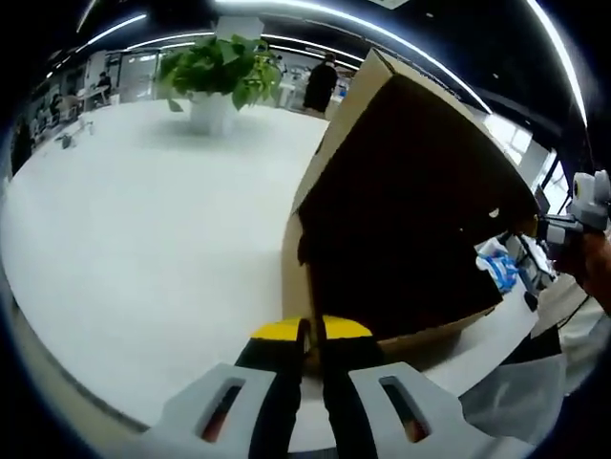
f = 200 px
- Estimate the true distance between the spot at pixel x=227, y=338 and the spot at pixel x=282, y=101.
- Around 131.8 inches, point to point.
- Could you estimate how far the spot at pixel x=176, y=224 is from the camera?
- I'd estimate 9.1 inches.
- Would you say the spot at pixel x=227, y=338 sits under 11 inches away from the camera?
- Yes.
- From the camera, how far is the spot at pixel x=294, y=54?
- Maybe 167.6 inches.
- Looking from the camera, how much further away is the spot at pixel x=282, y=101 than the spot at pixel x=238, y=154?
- Something like 90.9 inches.
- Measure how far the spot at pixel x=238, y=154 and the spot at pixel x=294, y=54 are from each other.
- Best guess: 244.5 inches.
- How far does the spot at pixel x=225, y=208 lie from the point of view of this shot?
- Its depth is about 11.1 inches.
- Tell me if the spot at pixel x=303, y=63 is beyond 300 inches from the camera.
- No.
